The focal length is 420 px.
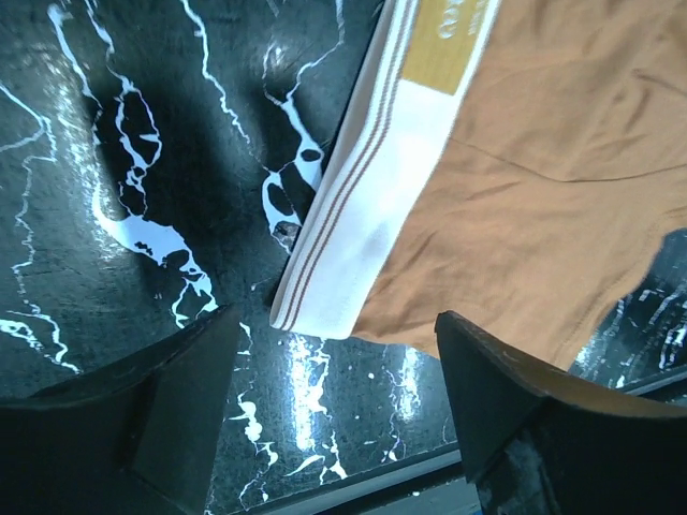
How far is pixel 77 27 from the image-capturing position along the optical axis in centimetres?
11.2

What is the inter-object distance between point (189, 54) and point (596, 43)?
0.499ft

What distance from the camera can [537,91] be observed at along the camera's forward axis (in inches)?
6.45

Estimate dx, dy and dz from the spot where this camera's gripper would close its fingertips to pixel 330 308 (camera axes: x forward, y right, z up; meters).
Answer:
(0.027, -0.004, -0.001)

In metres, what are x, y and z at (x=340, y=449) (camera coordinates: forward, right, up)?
(0.239, -0.002, -0.108)

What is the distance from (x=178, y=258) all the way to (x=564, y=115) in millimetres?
165

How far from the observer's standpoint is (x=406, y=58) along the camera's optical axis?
14.1 cm

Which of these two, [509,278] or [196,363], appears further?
[509,278]

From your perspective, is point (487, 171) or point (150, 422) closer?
point (150, 422)

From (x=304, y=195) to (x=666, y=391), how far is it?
14.84 inches

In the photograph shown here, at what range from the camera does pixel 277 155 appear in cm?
14.7

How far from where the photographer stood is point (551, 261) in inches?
8.50

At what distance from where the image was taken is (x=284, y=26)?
0.128m

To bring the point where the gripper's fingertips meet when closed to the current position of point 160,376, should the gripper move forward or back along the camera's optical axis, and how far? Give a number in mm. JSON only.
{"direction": "back", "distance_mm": 66}

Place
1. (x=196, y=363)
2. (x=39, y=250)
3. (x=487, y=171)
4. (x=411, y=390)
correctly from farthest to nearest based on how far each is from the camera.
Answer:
(x=411, y=390)
(x=487, y=171)
(x=39, y=250)
(x=196, y=363)

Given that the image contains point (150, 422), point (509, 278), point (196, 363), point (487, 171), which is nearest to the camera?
point (150, 422)

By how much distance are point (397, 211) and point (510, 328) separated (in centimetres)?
10.8

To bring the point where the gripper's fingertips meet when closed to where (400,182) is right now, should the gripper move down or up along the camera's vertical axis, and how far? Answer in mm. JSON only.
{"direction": "up", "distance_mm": 50}

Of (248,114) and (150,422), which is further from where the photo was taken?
(248,114)

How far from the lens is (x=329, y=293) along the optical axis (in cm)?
17.4

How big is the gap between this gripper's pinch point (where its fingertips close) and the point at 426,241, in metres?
0.057

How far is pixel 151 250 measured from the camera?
0.148 m

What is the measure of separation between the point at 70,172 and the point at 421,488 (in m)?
0.287

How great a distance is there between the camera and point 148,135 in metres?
0.130

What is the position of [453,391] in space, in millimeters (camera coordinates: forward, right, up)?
(130, 34, -40)

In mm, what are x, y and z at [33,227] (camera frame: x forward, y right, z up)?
(131, -99, 11)

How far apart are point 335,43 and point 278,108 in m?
0.028
